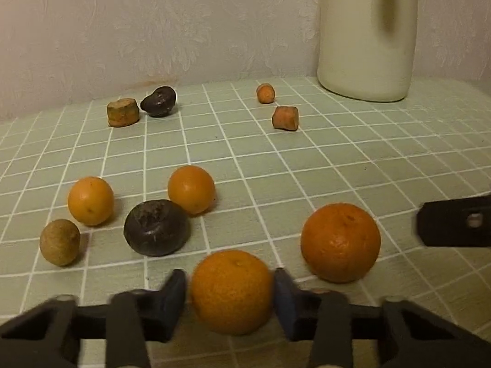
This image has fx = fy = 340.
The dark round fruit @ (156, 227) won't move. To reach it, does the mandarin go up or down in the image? Up
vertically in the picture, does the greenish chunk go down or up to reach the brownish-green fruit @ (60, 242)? Down
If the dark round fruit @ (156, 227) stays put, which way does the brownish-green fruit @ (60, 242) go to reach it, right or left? Right
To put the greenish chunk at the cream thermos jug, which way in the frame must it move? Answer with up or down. Up
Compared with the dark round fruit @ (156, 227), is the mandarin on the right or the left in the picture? Right
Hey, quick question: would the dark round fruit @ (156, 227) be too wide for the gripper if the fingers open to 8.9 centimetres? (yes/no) No
